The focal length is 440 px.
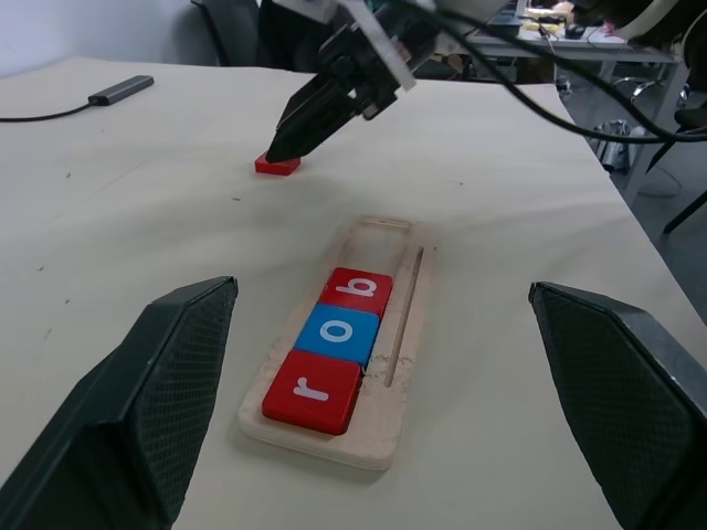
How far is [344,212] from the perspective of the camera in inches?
11.26

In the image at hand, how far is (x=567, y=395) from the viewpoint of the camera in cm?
8.5

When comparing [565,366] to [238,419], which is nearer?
[565,366]

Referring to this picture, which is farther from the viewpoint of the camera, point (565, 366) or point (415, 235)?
point (415, 235)

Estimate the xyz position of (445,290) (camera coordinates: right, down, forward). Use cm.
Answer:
(4.7, 1.2, 22.3)

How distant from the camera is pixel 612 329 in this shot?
2.81 inches

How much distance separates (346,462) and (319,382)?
2.9 cm

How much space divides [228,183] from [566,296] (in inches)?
11.10

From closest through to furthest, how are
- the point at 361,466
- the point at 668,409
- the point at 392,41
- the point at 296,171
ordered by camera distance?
the point at 668,409 → the point at 361,466 → the point at 392,41 → the point at 296,171

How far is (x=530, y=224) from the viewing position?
28.8cm

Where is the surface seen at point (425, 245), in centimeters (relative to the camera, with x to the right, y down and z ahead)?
(4.2, -1.3, 25.3)

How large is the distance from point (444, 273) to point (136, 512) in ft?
0.65

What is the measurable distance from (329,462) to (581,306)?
0.10 meters

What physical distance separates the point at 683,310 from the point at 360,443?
0.17 meters

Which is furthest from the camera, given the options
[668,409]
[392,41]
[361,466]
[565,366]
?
[392,41]

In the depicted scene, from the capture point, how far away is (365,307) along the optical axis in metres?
0.20

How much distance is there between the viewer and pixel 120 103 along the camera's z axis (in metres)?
0.53

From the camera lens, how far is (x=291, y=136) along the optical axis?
0.29 metres

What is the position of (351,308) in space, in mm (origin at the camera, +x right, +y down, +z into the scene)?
(-1, 18, 194)

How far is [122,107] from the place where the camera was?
518mm

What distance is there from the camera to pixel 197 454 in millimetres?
77

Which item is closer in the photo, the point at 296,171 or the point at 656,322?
the point at 656,322
